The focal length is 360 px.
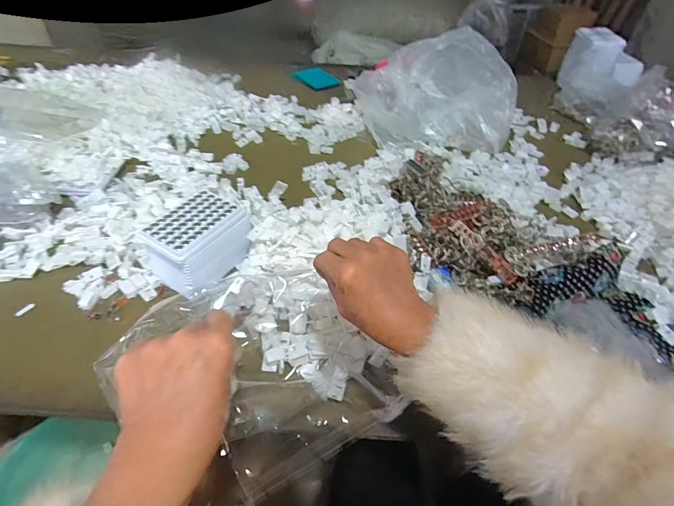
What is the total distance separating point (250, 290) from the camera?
0.528 meters

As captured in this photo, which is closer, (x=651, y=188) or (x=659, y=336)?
(x=659, y=336)

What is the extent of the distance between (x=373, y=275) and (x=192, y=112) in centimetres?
81.2

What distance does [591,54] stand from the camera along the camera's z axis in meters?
1.127

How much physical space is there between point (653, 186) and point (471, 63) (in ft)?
1.670

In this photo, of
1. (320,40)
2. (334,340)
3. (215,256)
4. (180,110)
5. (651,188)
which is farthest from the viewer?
(320,40)

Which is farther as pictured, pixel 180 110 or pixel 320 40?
pixel 320 40

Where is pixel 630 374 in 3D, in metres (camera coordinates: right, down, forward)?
(0.236, 0.098, 0.292)

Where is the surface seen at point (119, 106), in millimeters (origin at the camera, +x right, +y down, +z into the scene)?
(-519, -350, 870)

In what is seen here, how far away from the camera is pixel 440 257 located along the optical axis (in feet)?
1.956

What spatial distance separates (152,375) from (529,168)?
33.69 inches

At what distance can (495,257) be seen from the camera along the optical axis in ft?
1.891

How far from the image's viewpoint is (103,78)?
3.153ft

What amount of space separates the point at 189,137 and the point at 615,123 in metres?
1.054

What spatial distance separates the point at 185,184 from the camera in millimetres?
714

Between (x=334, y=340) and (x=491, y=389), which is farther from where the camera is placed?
(x=334, y=340)

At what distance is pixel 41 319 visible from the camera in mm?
524

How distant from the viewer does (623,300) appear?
0.558 meters

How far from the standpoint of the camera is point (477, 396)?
28.3 cm

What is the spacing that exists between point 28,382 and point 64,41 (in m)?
2.040

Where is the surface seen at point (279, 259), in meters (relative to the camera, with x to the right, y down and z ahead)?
(-0.086, 0.009, 0.544)

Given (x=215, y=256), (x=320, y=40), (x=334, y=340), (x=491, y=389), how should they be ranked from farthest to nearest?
(x=320, y=40)
(x=215, y=256)
(x=334, y=340)
(x=491, y=389)

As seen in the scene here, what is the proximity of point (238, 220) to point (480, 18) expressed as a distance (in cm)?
247.4
